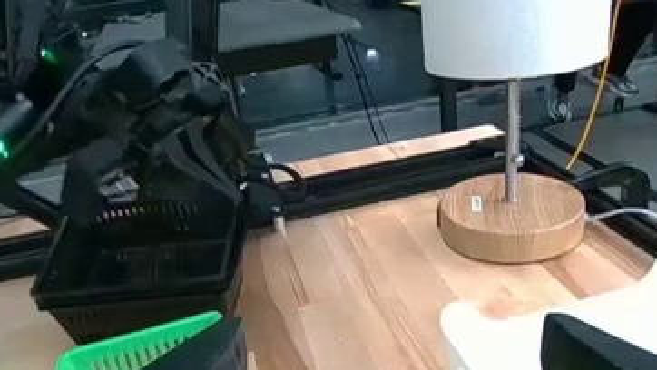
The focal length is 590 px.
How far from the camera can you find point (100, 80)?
0.434m

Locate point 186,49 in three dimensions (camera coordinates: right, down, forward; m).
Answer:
(-0.111, -0.105, 0.473)

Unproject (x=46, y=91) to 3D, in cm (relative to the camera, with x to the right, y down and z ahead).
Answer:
(-20.5, -6.7, 43.9)

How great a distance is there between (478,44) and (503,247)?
0.593 feet

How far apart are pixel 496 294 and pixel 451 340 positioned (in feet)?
0.596

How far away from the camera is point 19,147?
42.6 centimetres

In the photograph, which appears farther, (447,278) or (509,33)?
(447,278)

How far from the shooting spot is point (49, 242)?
0.661 meters

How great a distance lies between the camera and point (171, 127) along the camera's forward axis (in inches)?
17.44

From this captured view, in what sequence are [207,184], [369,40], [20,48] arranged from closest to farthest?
[20,48] < [207,184] < [369,40]

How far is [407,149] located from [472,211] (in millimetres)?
247

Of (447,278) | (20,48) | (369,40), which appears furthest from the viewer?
(369,40)

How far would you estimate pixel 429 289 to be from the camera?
510 millimetres

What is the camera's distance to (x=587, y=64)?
1.530 feet

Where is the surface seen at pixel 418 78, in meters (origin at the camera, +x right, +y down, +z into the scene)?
(0.551, -0.641, 3.634)

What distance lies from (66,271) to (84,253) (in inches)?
1.59

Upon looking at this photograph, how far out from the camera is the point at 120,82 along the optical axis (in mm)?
432

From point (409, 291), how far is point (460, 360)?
0.194 meters

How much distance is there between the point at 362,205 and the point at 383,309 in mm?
203

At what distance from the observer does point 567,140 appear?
291.8 cm

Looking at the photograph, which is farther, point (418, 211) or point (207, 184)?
point (418, 211)

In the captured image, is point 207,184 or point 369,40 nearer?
point 207,184

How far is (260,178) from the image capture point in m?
0.691
